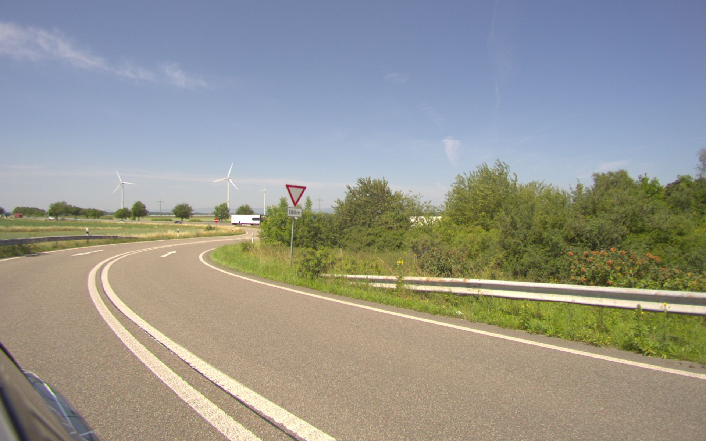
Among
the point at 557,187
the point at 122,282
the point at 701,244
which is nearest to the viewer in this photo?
the point at 122,282

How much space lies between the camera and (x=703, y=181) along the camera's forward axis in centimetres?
5513

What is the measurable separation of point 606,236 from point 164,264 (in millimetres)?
18706

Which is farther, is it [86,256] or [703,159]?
[703,159]

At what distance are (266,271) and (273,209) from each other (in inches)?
877

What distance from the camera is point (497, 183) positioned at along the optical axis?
35912 millimetres

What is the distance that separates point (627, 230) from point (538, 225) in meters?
3.66

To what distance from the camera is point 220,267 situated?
15720 millimetres

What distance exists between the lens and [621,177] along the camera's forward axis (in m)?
57.6

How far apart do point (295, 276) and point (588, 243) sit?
12102mm

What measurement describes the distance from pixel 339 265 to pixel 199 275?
5.06 meters

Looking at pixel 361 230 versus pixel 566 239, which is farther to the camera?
pixel 361 230

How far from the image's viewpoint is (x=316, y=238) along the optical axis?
114 feet

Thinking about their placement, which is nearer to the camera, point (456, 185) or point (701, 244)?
point (701, 244)

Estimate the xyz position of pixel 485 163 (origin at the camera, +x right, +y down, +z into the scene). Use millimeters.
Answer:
(14562, -5699, 38597)

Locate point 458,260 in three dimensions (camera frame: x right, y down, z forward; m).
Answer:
(3.72, 1.34, 12.31)

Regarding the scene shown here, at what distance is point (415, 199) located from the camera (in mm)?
39298

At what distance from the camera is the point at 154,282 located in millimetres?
10558

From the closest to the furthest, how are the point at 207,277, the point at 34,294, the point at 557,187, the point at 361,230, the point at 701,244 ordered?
the point at 34,294 → the point at 207,277 → the point at 701,244 → the point at 361,230 → the point at 557,187

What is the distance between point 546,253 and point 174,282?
1480cm

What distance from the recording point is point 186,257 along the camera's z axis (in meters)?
20.8

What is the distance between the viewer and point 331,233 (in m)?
40.3

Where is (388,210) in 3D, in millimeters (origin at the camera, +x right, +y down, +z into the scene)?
(4430, -914, 39729)
